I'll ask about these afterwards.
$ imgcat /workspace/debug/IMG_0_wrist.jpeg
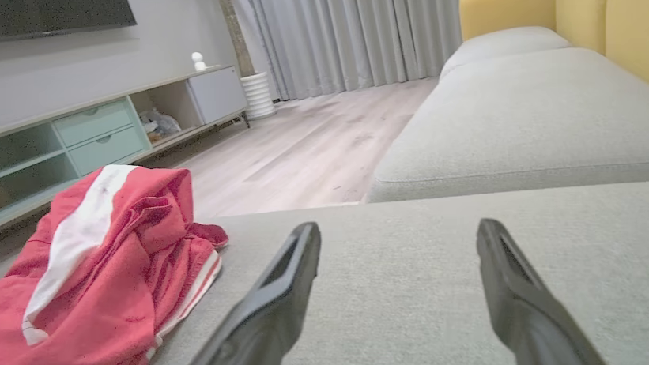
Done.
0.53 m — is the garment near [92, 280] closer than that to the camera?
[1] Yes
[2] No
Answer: 1
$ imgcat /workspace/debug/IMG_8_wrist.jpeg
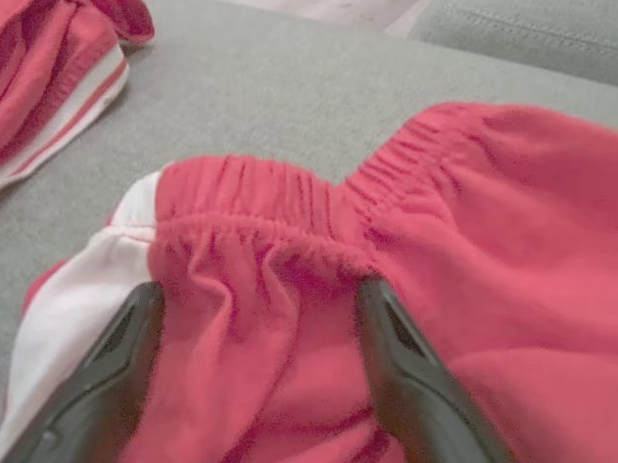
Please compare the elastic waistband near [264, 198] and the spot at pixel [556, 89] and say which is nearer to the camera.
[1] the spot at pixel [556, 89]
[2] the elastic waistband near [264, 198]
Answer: 2
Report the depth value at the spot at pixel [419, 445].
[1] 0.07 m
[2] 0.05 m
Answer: 1
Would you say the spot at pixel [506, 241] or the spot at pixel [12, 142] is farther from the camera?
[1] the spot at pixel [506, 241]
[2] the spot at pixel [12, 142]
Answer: 2
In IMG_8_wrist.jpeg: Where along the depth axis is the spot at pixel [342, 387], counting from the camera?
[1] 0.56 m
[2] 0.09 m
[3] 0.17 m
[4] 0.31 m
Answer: 2
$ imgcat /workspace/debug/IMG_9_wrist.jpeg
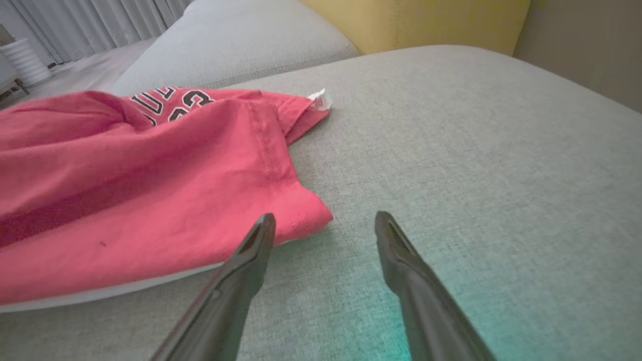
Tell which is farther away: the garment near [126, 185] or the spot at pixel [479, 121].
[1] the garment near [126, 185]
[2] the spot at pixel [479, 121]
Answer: 2
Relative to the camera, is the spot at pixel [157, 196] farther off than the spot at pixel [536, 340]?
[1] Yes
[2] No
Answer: 1
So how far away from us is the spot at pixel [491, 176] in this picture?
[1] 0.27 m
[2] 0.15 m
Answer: 2
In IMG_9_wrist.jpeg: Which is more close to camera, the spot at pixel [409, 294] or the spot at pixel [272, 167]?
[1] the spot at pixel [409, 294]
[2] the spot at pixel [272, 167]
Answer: 1
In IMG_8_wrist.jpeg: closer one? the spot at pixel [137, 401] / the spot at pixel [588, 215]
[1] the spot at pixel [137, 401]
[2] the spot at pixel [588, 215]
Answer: 1
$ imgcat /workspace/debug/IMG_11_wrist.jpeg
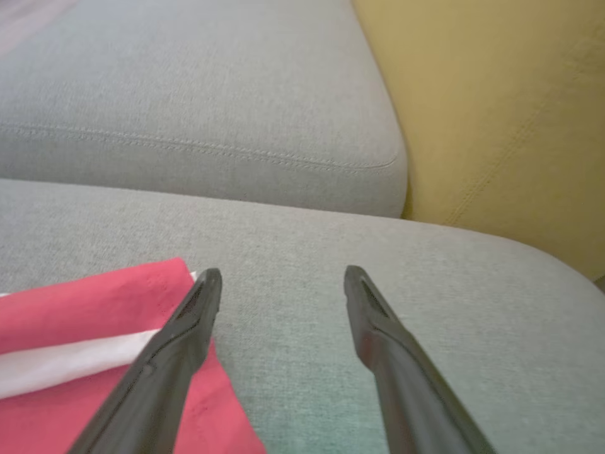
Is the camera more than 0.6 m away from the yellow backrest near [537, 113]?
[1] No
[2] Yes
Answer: 1
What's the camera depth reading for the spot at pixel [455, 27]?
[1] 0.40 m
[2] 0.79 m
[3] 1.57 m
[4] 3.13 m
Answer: 1
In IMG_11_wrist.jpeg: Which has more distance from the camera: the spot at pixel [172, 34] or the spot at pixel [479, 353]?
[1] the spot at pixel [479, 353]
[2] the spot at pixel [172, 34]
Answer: 2
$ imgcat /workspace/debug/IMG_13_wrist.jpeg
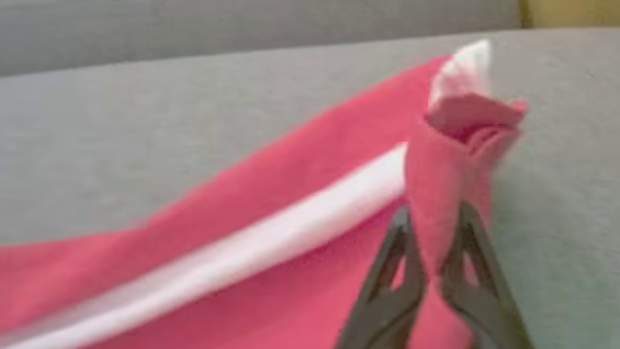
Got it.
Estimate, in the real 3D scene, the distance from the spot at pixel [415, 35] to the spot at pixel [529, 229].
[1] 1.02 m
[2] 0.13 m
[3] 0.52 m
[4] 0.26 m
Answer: 4
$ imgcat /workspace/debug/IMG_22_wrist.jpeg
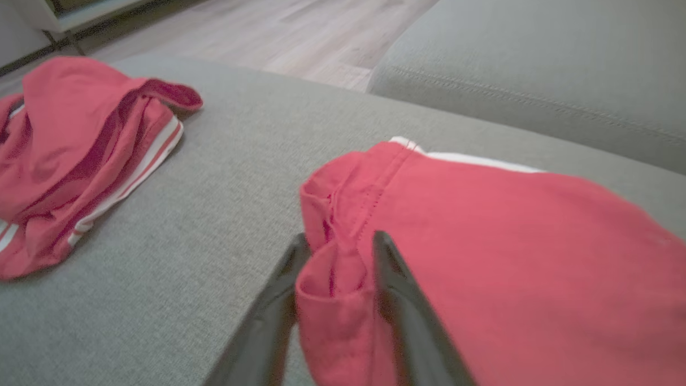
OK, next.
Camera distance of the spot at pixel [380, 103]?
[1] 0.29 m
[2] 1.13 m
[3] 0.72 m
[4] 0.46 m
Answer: 1
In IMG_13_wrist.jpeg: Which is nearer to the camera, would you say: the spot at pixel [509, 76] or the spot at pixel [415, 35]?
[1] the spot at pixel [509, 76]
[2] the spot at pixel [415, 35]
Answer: 1
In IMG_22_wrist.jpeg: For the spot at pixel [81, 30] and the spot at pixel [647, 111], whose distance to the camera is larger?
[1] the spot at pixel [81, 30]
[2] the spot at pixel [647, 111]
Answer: 1
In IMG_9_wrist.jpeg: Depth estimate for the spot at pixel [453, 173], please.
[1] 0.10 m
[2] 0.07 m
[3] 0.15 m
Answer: 3
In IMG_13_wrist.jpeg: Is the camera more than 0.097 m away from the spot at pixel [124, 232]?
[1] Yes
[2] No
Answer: 1
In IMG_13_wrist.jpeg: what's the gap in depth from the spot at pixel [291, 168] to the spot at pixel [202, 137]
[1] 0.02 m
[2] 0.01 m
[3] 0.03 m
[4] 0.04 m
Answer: 4
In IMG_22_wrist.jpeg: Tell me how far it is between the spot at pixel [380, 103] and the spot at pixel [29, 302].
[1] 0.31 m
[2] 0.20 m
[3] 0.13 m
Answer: 1
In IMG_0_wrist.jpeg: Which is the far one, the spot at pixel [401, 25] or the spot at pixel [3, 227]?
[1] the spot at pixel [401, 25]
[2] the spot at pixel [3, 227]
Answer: 1
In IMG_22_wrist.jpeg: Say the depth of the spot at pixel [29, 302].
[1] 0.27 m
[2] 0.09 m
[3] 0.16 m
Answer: 3
